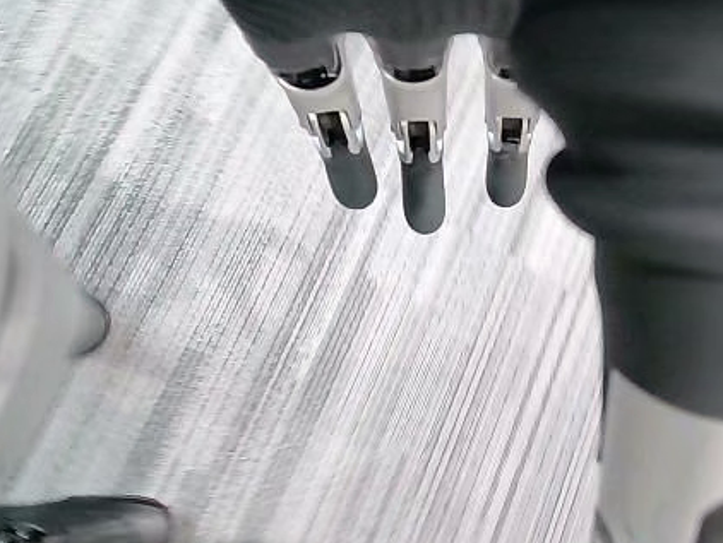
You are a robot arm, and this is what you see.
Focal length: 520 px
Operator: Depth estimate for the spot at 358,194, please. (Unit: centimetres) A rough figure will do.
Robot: 17cm
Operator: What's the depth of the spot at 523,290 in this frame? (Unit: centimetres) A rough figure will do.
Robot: 68cm
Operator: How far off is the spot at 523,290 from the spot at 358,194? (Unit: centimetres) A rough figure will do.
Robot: 56cm
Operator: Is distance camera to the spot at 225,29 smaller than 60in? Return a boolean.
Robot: True
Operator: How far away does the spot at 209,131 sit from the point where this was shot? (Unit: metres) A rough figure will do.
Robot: 0.59m
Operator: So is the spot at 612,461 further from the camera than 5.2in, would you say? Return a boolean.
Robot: False
